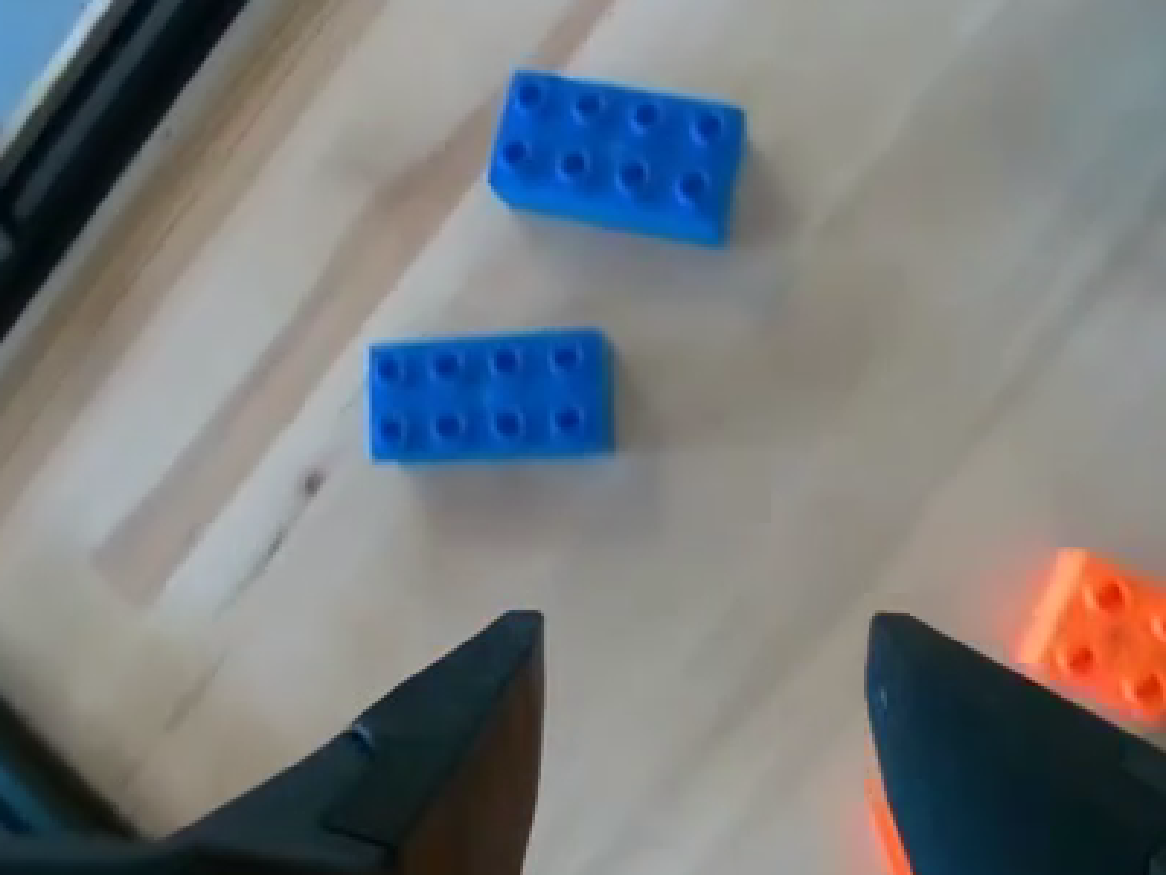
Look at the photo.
What's the span of the blue brick at column 614, row 155 along its longest direction? I need it in centimeters.
6.4 centimetres
the blue brick at column 614, row 155, width
I need it in centimeters.
3.5 centimetres
